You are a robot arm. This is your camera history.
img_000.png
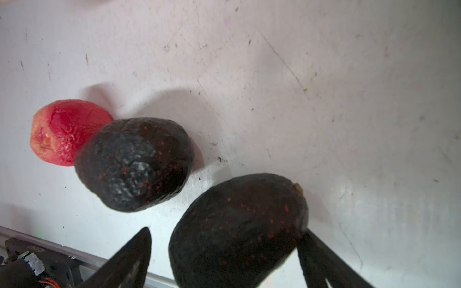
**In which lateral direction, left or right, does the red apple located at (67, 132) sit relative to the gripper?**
left

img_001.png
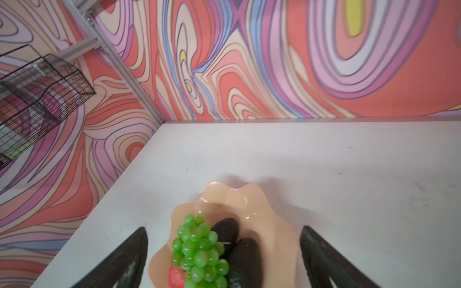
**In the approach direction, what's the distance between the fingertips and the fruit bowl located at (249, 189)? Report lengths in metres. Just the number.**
0.186

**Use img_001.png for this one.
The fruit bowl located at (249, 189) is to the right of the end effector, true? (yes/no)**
Yes

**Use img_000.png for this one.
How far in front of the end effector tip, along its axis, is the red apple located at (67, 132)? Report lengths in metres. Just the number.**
0.058

